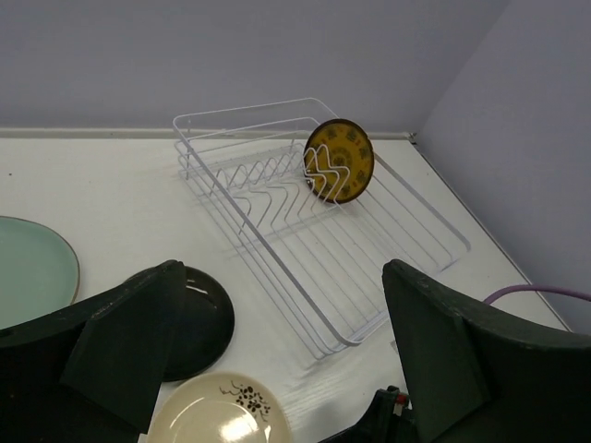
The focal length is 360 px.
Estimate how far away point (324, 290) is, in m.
0.551
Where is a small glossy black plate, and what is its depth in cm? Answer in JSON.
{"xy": [199, 318], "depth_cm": 45.1}
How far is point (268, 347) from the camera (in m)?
0.463
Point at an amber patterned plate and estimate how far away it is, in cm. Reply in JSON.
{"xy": [340, 161], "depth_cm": 64.8}
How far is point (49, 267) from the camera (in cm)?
42.5
